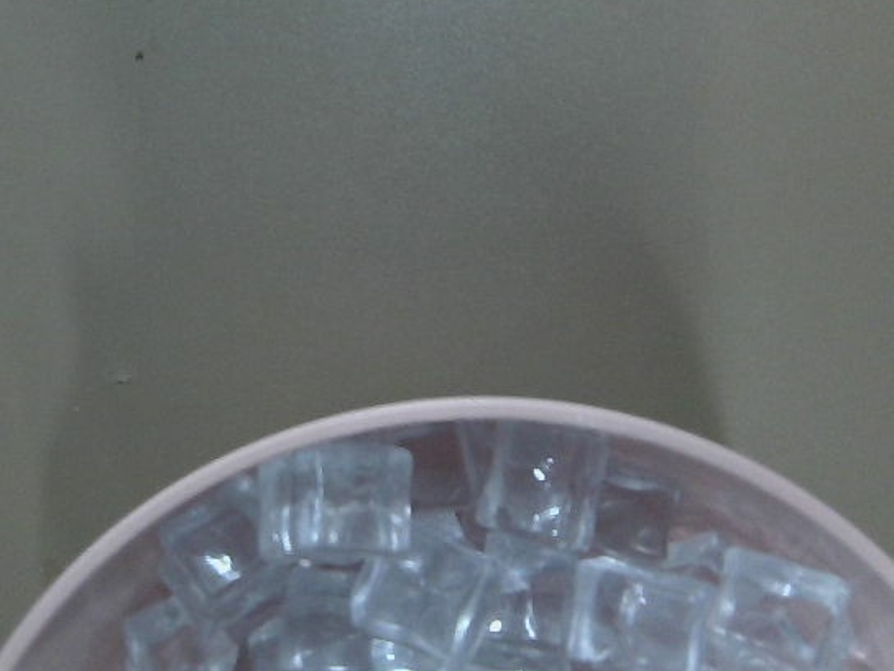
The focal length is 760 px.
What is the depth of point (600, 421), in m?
0.130
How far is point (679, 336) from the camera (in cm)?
22.5
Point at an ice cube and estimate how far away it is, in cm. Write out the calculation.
Position in the image: (332, 502)
Edge pixels: (260, 503), (410, 503)
Size in the image = 410 - 260 = 150 px
Real size ~ 2.9 cm
Depth = focal length * real size / size in the image = 760 * 2.9 / 150 = 14.7 cm
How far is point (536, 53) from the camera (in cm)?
22.2
